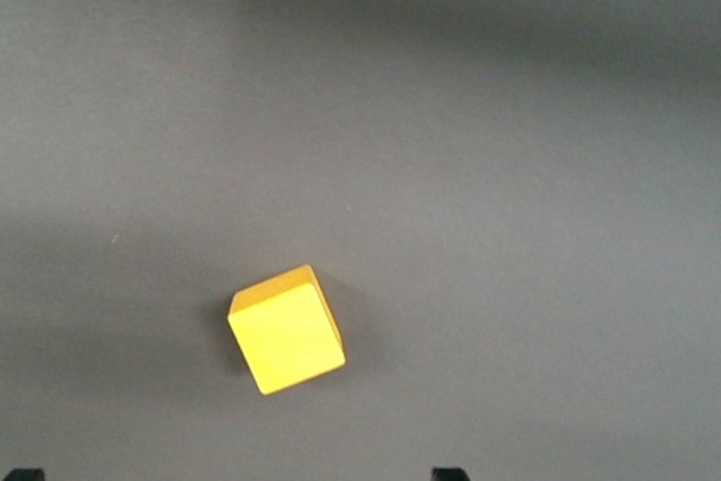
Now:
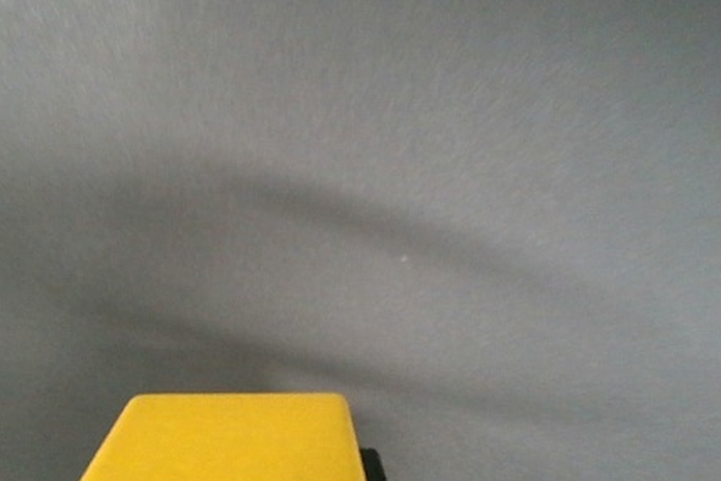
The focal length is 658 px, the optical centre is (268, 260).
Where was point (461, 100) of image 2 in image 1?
[358, 131]
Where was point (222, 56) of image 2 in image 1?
[245, 127]
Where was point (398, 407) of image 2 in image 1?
[352, 280]
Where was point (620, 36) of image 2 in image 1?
[425, 92]
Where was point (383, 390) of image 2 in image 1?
[344, 273]
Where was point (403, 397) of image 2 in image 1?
[354, 275]
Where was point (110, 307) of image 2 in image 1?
[207, 253]
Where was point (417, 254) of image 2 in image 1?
[349, 206]
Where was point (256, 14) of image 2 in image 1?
[258, 105]
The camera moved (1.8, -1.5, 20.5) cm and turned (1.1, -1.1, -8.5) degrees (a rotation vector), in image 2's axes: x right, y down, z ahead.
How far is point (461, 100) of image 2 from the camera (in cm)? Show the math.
Match in image 1: (358, 131)
Lens distortion: small
With the camera's turn undone = (358, 131) rotated by (-1.1, 1.1, 8.5) degrees = (388, 159)
Shift in x = 388 - 461 = -73 px
Pixels from centre = 388 - 268 = 120 px
Depth = (focal length · move right - pixels from centre · move ahead) / shift = (658 · 1.8 - 120 · 20.5) / (-73) = (1184.4 - 2460) / (-73) = -1275.6 / (-73) = 17.5 cm
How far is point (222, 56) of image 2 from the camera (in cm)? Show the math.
Match in image 1: (245, 127)
Lens distortion: small
With the camera's turn undone = (245, 127) rotated by (-1.1, 1.1, 8.5) degrees = (277, 139)
Shift in y = 139 - 56 = 83 px
Pixels from centre = 139 - 260 = -121 px
Depth = (focal length · move down - pixels from centre · move ahead) / shift = (658 · (-1.5) - (-121) · 20.5) / 83 = (-987 - (-2480.5)) / 83 = 1493.5 / 83 = 18.0 cm
